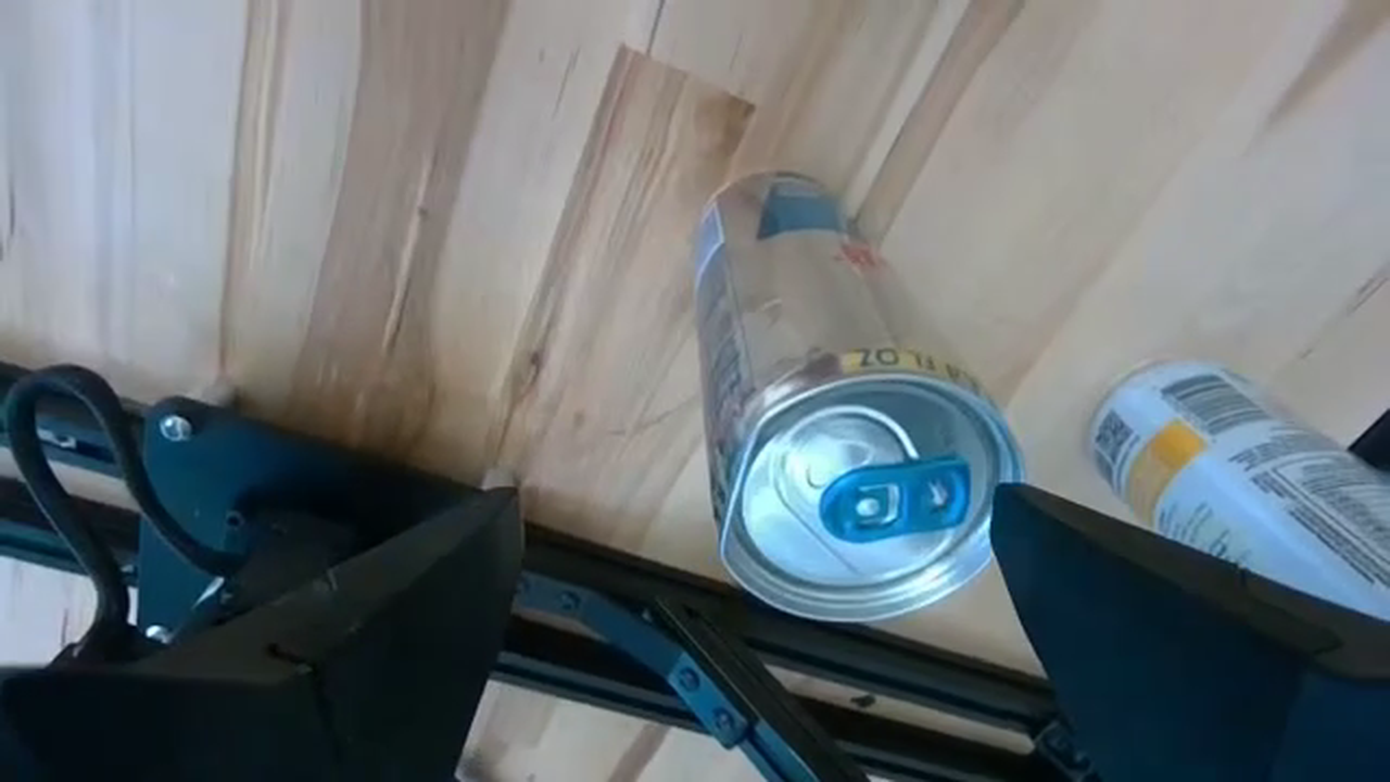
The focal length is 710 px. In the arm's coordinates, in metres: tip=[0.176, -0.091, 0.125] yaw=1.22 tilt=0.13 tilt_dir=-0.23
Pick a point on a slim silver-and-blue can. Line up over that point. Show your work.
Slim silver-and-blue can: pixel (856, 470)
Spot straight below the gripper: (760, 492)
Offset right in the image ≈ 0.015 m
Offset up in the image ≈ 0.005 m
Image right, in the arm's axes = (cos(yaw), sin(yaw)) = (cos(1.22), sin(1.22)) = (0.344, 0.939)
Image up, in the arm's axes = (-sin(yaw), cos(yaw)) = (-0.939, 0.344)
Move = offset right · image right + offset up · image up = 0.015 · (0.344, 0.939) + 0.005 · (-0.939, 0.344) = (0.000, 0.016) m
Target = tip + move = (0.176, -0.091) + (0.000, 0.016) = (0.176, -0.075) m
Distance to move = √(0.000² + 0.016²) = 0.016 m
Lined up before moving (within 0.02 m)? 0.016 < 0.02, so yes
